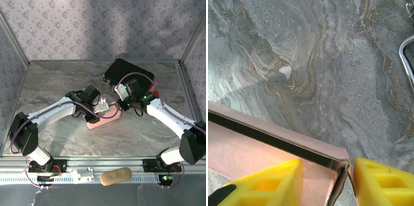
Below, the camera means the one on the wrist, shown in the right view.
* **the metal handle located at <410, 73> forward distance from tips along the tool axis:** 160 millimetres.
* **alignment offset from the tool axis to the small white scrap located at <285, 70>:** Left by 63 millimetres, up by 8 millimetres.
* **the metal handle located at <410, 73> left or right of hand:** Right.
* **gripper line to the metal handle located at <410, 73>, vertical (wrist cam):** Up by 10 millimetres.
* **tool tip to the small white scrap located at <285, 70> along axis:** 182 millimetres.
